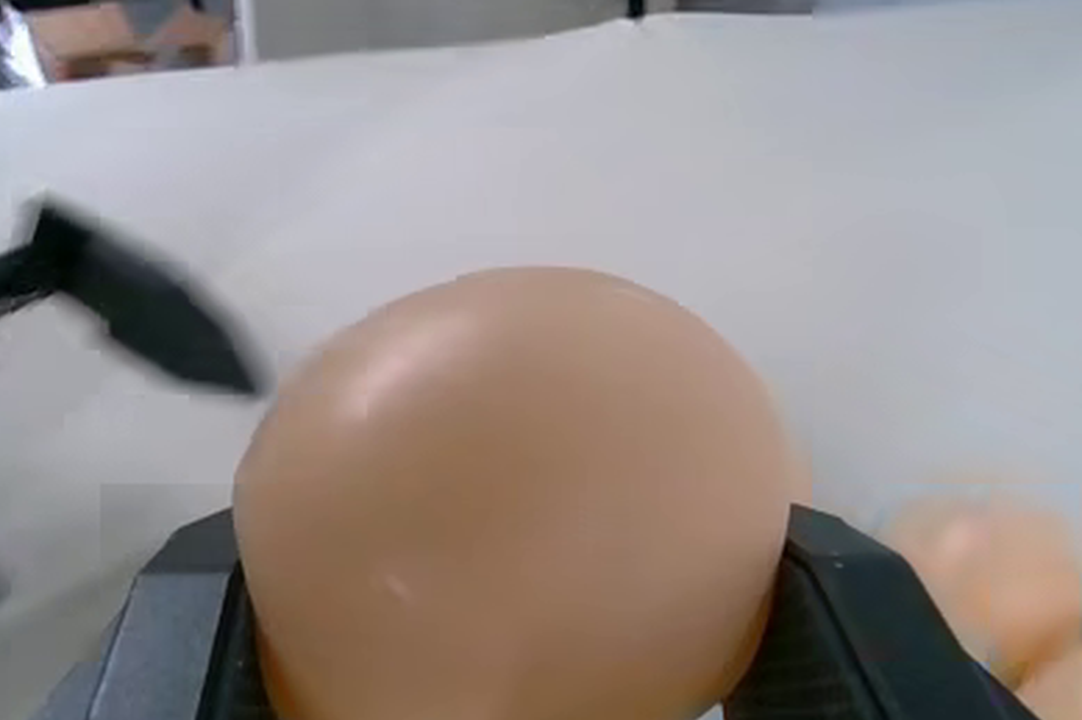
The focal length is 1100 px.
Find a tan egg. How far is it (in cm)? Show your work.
Location: (515, 496)
Opposite edges: (250, 582), (784, 475)
Size in the image = sqrt((784 - 250)^2 + (582 - 475)^2) = 545 px
True size: about 4.0 cm
Depth = focal length * true size / size in the image = 1100 * 4.0 / 545 = 8.1 cm
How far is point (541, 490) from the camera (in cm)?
7.4
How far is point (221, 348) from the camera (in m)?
0.249
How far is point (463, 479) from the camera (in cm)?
7.4
